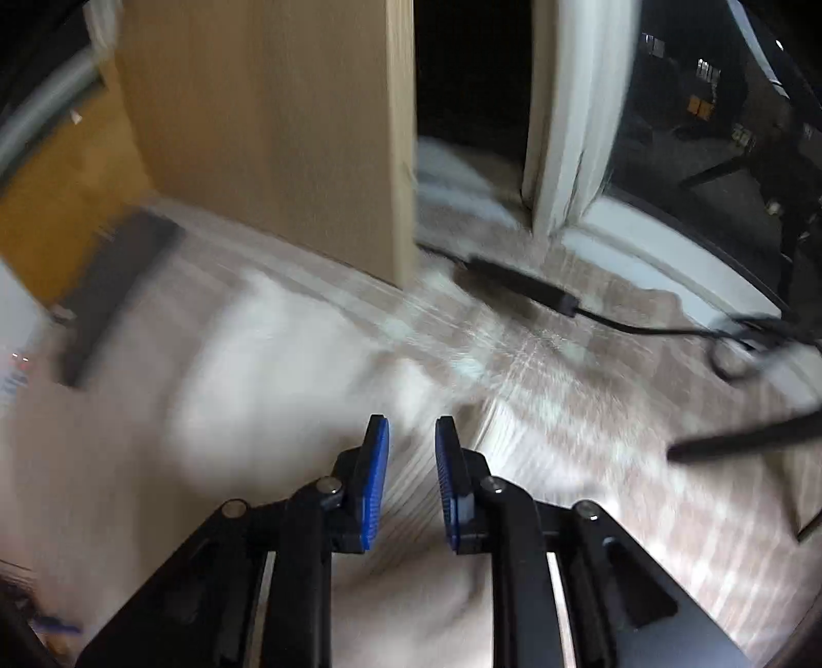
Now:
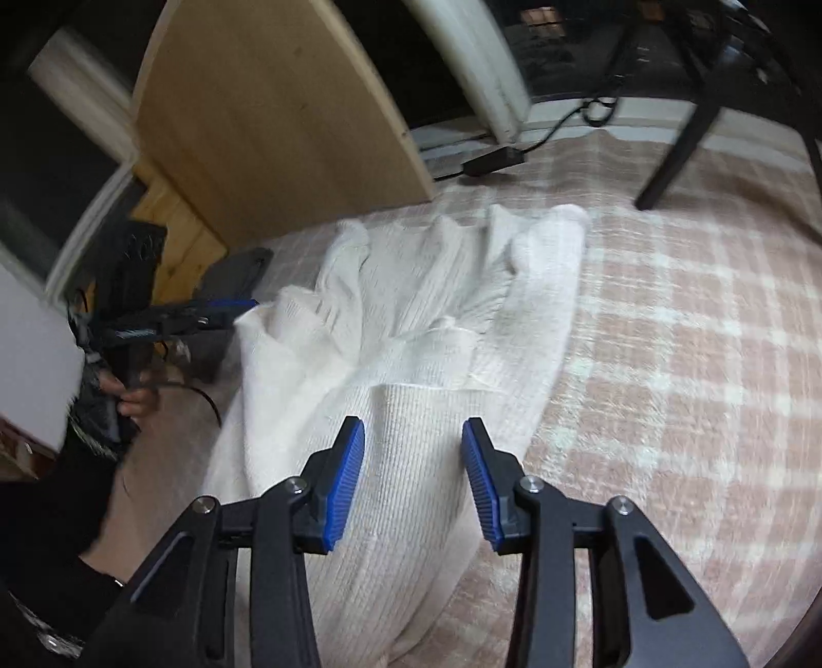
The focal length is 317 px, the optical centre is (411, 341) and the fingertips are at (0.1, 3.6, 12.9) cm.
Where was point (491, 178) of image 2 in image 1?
[505, 300]
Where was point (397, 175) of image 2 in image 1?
[364, 237]
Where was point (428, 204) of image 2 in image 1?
[393, 288]
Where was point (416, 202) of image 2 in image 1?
[377, 276]
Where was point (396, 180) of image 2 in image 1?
[361, 241]
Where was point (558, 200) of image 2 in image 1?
[584, 402]
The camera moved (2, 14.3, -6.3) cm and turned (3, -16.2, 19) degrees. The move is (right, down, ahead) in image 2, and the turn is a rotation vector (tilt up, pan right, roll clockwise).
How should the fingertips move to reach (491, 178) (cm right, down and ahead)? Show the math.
In image 1: (505, 300)
Lens distortion: too large to triangulate
Estimated depth ≈ 27.1 cm
Right of the camera ≈ 7.8 cm
Down from the camera ≈ -15.9 cm
Offset = (right, down, depth) - fingertips = (7.8, -15.9, 27.1) - (0.1, 3.6, 12.9) = (7.7, -19.5, 14.2) cm
Between the fingers? no
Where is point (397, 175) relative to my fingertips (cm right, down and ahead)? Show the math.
In image 1: (364, 237)
Lens distortion: too large to triangulate
Estimated depth ≈ 29.4 cm
Right of the camera ≈ -1.4 cm
Down from the camera ≈ -17.1 cm
Offset = (right, down, depth) - fingertips = (-1.4, -17.1, 29.4) - (0.1, 3.6, 12.9) = (-1.5, -20.7, 16.5) cm
Between the fingers? no
